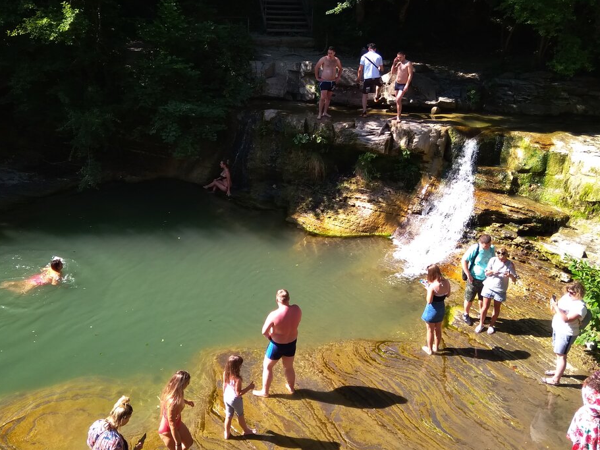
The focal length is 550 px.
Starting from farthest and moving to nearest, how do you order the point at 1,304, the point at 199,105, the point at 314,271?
the point at 199,105 → the point at 314,271 → the point at 1,304

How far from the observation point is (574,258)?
32.3 feet

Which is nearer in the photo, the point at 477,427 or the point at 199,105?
the point at 477,427

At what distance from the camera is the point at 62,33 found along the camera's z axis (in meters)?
12.6

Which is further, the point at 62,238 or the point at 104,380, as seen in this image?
the point at 62,238

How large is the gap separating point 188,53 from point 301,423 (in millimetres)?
10758

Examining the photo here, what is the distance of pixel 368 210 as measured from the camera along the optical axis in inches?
510

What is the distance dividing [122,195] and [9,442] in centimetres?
850

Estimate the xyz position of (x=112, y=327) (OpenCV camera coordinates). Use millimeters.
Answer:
(-3207, 1741, 9261)

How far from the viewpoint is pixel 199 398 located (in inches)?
302

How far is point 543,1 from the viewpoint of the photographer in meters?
13.6

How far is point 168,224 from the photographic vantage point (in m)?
12.9

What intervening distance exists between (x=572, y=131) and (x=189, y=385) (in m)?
10.8

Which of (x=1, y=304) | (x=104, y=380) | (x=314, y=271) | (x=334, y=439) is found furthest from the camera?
(x=314, y=271)

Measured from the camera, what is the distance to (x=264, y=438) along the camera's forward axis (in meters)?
6.81

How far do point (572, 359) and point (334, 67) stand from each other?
833 centimetres

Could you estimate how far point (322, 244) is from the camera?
12322mm

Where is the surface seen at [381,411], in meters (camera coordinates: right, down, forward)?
(1.07, 2.44, 7.32)

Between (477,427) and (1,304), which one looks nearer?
(477,427)

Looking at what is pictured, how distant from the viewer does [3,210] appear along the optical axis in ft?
42.8

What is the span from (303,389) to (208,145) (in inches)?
363

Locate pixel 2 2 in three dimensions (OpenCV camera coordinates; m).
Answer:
(-7.14, -5.33, 12.66)

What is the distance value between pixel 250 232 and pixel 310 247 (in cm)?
153
